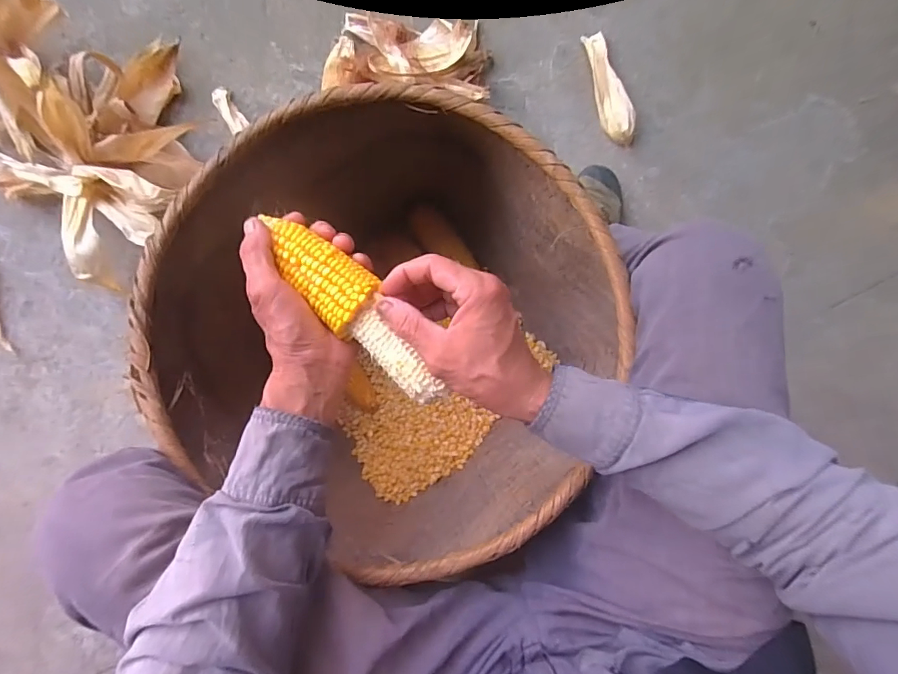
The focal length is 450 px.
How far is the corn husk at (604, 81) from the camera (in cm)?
84.9
